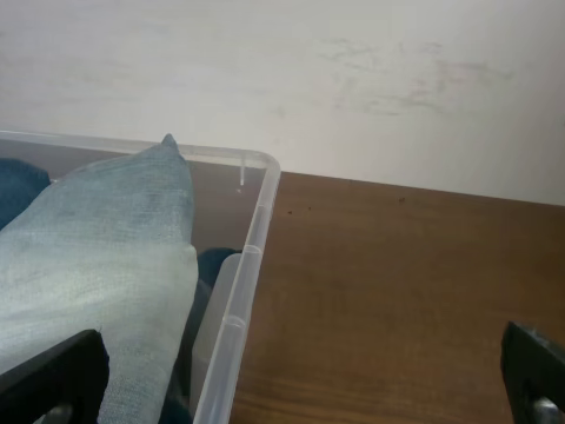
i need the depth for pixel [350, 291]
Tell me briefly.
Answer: 0.38 m, roughly.
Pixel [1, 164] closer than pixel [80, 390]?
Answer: Nope
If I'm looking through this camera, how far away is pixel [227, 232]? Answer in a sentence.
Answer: I'd say 0.35 m.
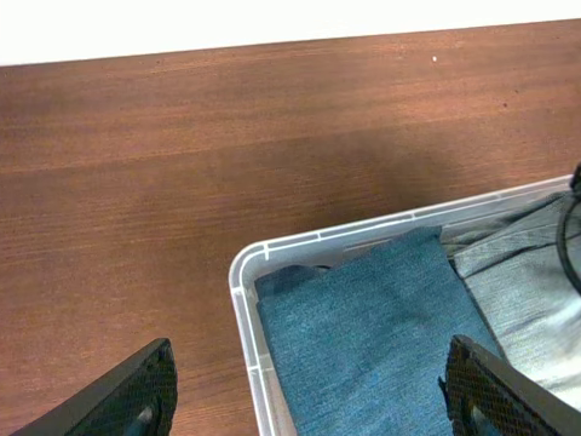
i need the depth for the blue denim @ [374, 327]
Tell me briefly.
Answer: 0.31 m, roughly.
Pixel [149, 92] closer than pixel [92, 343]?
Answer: Nope
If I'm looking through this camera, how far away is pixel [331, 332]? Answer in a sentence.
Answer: I'd say 0.30 m.
